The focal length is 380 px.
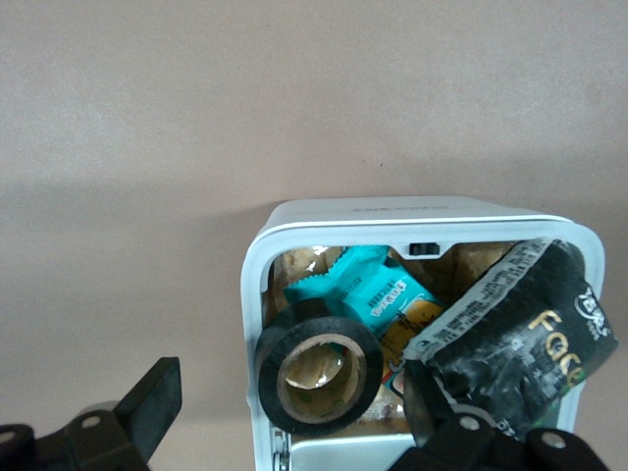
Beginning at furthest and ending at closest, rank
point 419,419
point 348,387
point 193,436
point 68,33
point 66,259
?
point 193,436
point 66,259
point 68,33
point 348,387
point 419,419

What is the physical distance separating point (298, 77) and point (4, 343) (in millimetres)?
290

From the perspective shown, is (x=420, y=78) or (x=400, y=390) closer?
(x=400, y=390)

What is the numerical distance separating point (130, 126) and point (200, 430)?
0.238 metres

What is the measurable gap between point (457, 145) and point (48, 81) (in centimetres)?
27.1

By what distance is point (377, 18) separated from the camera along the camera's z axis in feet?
0.784

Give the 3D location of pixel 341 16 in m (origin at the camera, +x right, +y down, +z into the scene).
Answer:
(0.016, -0.141, 0.238)

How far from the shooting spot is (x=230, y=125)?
9.88 inches

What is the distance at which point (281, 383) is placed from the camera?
0.149m

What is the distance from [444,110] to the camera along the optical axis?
25.4cm

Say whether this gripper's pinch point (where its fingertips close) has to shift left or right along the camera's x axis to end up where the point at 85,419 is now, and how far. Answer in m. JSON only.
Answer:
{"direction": "left", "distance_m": 0.053}

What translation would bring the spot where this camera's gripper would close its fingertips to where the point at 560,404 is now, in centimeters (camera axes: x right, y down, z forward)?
(12.0, 1.2, 0.5)

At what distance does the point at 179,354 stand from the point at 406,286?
20.4 cm

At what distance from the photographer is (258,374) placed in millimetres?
147

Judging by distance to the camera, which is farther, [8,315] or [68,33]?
[8,315]

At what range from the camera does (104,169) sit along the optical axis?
25.5cm

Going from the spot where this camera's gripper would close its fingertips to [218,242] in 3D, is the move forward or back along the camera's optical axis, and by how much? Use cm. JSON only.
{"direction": "forward", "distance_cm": 10.5}

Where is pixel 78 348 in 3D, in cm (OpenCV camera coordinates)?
(-18.0, 8.3, 28.5)

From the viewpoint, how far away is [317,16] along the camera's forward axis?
9.34 inches

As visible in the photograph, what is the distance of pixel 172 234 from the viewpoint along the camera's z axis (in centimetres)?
26.7

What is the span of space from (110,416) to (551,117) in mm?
298

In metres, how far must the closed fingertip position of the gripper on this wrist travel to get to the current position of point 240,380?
0.149

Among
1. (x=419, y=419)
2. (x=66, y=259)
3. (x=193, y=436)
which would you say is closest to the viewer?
(x=419, y=419)

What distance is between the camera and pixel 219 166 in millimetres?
257

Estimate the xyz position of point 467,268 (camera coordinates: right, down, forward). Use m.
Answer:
(0.071, 0.014, 0.180)

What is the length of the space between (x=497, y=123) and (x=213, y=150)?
193 mm

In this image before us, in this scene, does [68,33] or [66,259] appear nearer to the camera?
[68,33]
